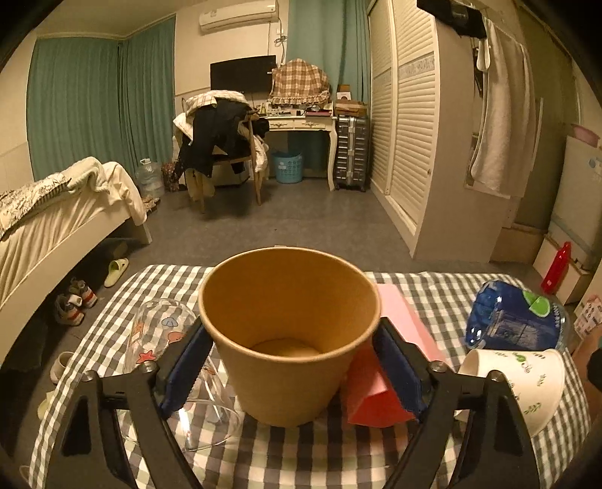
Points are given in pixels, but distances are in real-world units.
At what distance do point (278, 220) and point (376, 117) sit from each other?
1400mm

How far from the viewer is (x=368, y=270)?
1092mm

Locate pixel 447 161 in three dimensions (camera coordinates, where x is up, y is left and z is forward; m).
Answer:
(0.442, -0.721, 0.824)

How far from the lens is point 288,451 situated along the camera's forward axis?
0.107 meters

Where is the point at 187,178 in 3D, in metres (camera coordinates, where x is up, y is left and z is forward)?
(0.626, 0.824, 1.630)

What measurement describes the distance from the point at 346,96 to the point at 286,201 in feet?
4.332

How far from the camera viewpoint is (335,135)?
1809mm

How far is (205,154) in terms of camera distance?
4.085ft

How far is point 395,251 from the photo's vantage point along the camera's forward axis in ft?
4.020

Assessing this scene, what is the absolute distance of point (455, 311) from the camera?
198 mm

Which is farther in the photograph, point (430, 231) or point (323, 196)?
point (323, 196)

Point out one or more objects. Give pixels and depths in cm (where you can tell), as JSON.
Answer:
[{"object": "clear glass", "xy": [148, 332]}, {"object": "brown paper cup", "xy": [290, 339], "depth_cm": 16.4}]

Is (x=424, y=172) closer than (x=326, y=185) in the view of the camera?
Yes

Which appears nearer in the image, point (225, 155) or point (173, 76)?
point (225, 155)

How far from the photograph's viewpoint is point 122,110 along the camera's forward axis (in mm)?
2049

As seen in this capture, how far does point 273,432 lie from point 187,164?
5.486 ft

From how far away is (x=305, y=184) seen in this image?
226.4cm

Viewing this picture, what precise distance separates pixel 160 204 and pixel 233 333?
230.1 centimetres
